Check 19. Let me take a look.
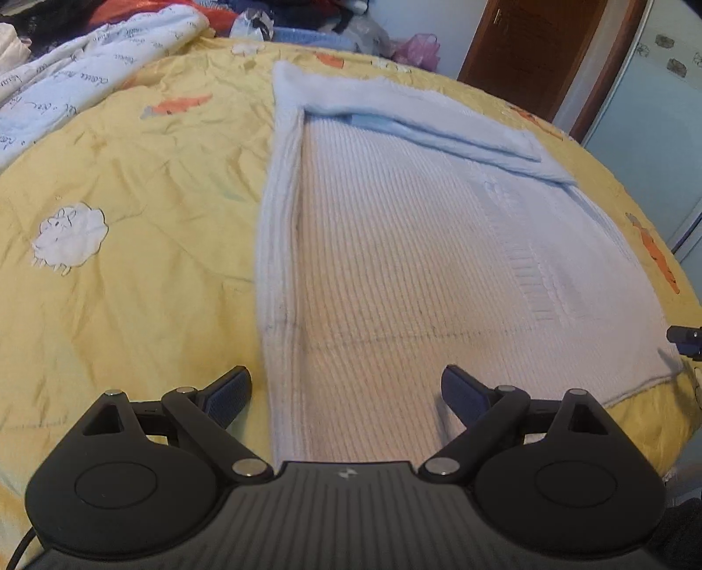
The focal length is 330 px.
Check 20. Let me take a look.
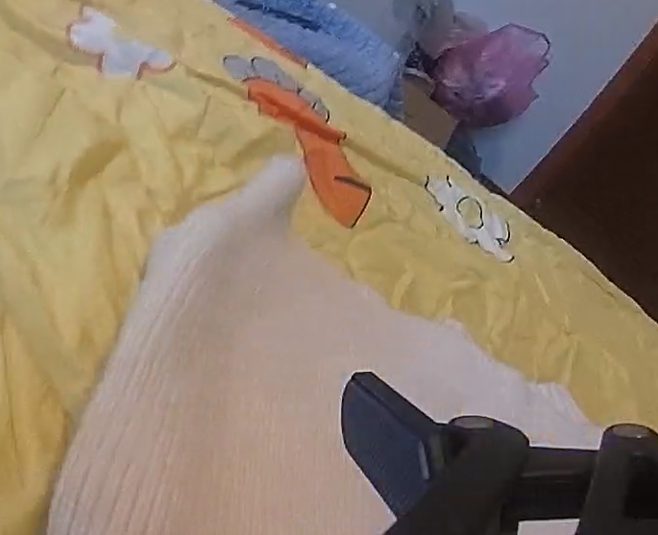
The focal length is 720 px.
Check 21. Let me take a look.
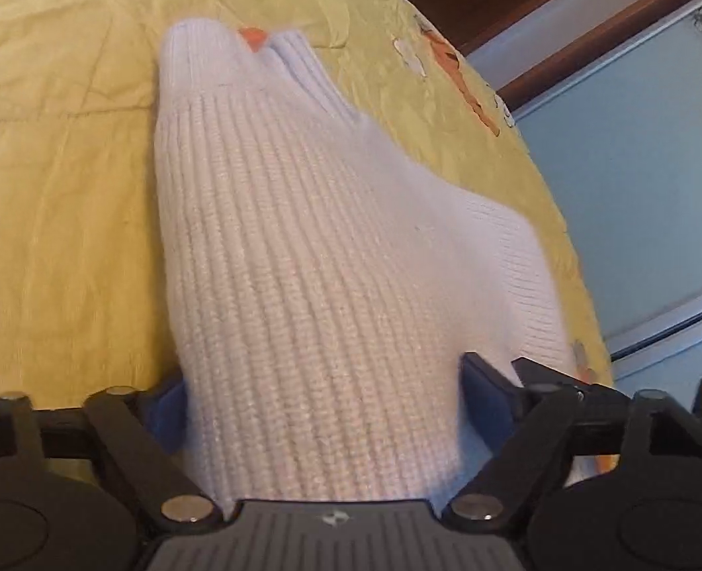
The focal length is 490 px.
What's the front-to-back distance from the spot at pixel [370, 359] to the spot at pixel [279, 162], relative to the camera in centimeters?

3.1

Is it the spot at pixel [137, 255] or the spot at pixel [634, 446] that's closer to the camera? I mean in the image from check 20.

spot at pixel [634, 446]

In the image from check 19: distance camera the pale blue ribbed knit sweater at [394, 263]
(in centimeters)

20.8

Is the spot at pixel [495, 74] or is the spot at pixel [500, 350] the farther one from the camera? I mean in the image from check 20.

spot at pixel [495, 74]

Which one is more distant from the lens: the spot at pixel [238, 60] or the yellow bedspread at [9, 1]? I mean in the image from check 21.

spot at pixel [238, 60]

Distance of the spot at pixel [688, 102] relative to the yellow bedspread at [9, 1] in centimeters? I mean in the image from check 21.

136.4

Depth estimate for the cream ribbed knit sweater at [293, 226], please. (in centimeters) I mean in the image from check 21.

13.8

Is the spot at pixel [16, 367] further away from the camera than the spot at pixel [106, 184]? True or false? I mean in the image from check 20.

false

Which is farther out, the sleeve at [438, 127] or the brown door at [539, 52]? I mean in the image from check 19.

brown door

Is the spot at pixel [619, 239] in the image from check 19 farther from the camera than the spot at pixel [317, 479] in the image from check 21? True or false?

true

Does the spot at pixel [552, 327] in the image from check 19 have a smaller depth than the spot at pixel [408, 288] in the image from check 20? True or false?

true

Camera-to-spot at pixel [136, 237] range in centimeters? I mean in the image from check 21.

15.2

